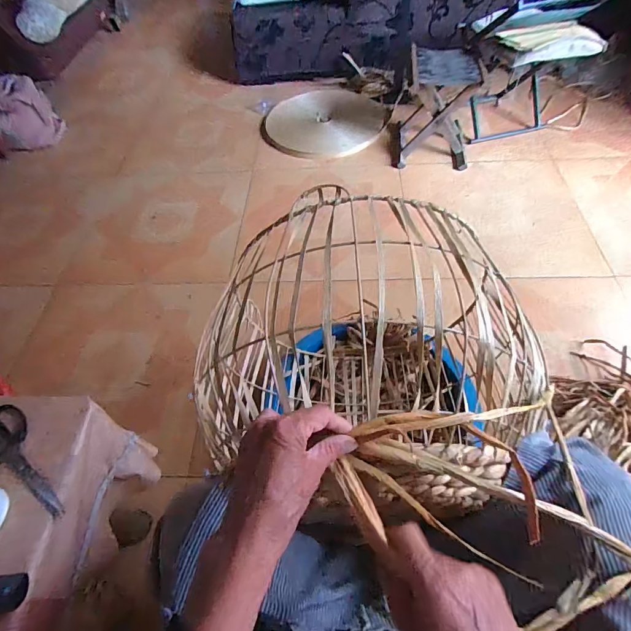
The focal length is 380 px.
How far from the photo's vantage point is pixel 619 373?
95.6cm

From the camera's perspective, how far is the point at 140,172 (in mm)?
1594

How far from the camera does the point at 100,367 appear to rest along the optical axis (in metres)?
1.080

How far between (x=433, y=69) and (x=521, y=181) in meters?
0.498

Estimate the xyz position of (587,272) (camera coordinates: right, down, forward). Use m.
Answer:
(0.798, -0.127, 1.113)

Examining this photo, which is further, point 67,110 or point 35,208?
point 67,110

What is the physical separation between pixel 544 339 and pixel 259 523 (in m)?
1.005

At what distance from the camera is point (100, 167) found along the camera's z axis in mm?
1603

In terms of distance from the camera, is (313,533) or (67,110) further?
(67,110)

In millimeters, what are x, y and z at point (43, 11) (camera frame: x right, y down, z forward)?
(-1183, -1320, 1651)

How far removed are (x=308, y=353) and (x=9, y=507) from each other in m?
0.601

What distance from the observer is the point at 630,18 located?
1565mm

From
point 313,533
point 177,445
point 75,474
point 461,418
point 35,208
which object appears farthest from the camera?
point 35,208

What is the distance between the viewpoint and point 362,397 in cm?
90.6

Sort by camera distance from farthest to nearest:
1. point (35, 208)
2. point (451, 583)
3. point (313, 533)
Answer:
1. point (35, 208)
2. point (313, 533)
3. point (451, 583)

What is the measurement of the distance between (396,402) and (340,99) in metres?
1.489

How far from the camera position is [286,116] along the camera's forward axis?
1.682 m

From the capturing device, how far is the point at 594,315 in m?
1.070

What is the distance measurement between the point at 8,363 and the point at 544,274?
1619 mm

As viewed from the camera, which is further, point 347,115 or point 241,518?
point 347,115

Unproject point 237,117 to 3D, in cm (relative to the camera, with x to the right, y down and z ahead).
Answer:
(-36.7, -92.7, 177.8)

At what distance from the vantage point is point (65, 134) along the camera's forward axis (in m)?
1.754

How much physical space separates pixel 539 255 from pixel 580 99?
104.0 cm
